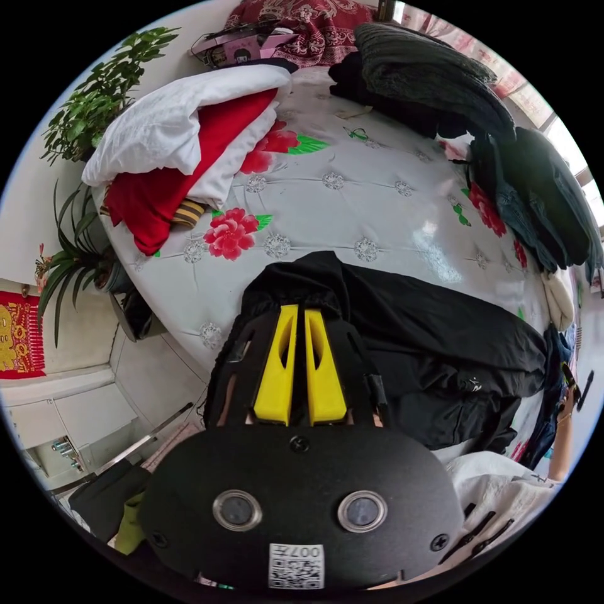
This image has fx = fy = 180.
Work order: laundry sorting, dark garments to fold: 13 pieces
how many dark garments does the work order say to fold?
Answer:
The work order says to fold 13 pieces.
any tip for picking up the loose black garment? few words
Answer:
pinch a fold, lift slowly
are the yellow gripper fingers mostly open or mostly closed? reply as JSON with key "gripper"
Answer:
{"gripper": "mostly closed"}
Between the spot at (x=345, y=163) and the spot at (x=153, y=341), how much farther out is the latter? Give it in centimeters. Number only.
Answer:
77.1
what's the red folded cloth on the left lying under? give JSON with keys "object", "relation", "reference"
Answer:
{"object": "red folded cloth", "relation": "under", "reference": "white folded cloth"}
